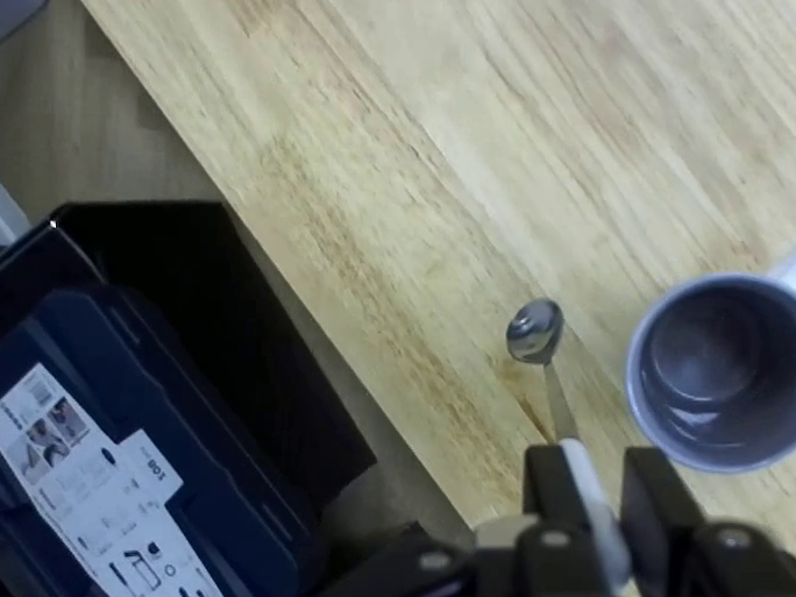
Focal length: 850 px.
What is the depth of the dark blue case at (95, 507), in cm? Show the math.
Real size ≈ 26.0 cm
Endpoints: (25, 561), (225, 408)
Size in pixels = √((225 − 25)² + (561 − 408)²) = 252 px
Depth = focal length × real size ÷ size in pixels = 850 × 26.0 ÷ 252 = 87.7 cm
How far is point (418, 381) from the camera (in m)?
0.516
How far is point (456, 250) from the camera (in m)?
0.498
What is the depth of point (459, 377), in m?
0.510
